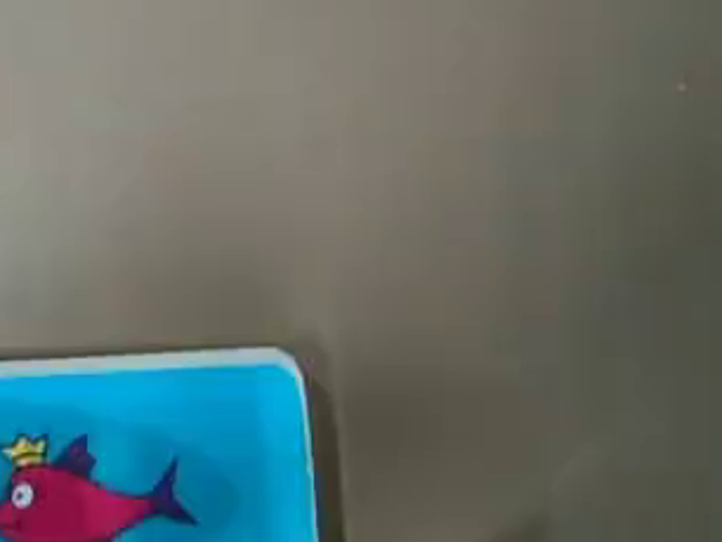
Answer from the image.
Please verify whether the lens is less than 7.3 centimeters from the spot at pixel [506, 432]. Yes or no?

no

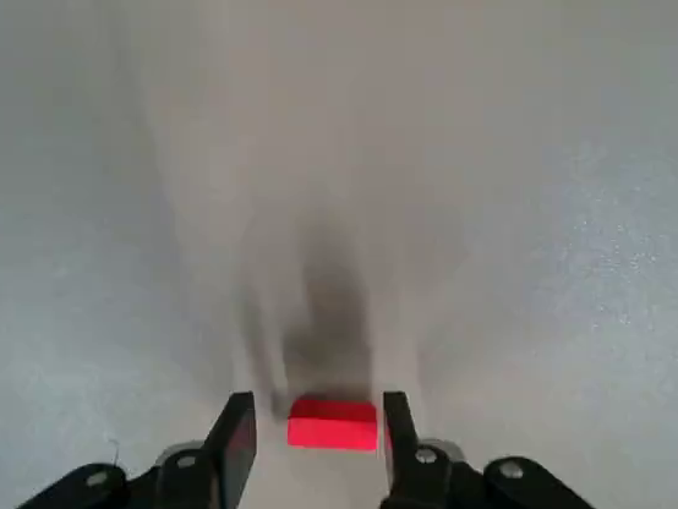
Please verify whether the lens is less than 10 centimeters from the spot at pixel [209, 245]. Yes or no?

no

